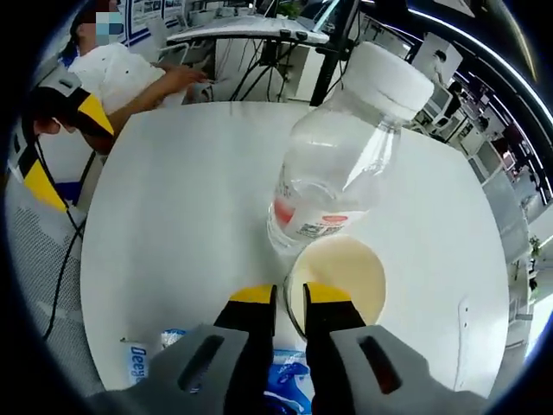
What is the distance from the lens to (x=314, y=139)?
7.5 cm

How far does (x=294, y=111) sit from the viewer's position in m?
0.302

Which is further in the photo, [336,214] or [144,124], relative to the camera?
[144,124]

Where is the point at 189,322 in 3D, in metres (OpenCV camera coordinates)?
(-0.088, 0.110, 0.123)

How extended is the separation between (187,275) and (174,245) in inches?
1.32

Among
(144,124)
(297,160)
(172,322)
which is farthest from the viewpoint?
(144,124)

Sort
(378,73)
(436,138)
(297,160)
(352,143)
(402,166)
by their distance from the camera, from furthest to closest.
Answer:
(436,138), (402,166), (297,160), (352,143), (378,73)

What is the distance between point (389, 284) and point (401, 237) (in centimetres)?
7.2

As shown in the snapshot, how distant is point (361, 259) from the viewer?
11.4 cm

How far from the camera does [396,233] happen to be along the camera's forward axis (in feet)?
0.714

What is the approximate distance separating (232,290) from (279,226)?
83mm

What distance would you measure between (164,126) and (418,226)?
1.442 ft

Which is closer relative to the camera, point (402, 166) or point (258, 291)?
point (258, 291)

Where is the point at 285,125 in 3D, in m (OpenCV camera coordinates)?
(0.000, -0.122, 0.276)

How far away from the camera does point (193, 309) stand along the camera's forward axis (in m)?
0.130

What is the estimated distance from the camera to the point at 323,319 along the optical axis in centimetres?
6.4

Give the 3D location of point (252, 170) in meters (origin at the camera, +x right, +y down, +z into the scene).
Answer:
(-0.040, -0.038, 0.219)

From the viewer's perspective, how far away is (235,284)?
15.2cm

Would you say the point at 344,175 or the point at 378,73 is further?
the point at 344,175

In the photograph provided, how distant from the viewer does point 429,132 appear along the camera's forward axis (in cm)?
194.5

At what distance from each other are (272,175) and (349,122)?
16.5 centimetres

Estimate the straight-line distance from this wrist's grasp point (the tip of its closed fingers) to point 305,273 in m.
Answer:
0.014

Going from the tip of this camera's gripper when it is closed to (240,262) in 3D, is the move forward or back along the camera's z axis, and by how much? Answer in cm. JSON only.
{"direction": "forward", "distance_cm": 3.6}

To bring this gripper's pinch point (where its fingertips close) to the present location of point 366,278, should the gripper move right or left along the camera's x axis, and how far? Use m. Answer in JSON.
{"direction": "right", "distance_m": 0.045}

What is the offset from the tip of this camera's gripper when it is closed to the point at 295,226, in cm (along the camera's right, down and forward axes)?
(-0.5, -4.1, -2.3)

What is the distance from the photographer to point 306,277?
0.117 meters

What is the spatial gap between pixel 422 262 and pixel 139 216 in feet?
1.236
